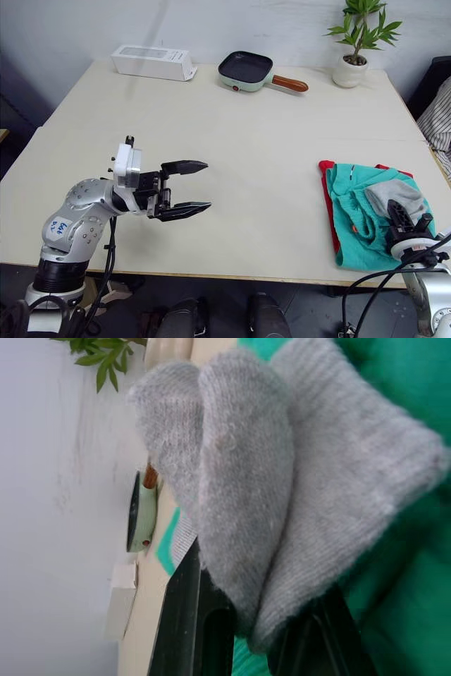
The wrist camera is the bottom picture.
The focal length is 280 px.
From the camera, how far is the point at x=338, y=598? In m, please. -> About 0.063 m
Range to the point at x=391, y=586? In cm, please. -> About 7.1 cm
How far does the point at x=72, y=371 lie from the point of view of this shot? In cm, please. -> About 63.5 cm
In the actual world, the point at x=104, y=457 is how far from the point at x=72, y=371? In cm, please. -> About 20.5 cm
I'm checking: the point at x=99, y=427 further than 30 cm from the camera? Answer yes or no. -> Yes
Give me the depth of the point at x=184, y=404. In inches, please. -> About 2.8 in
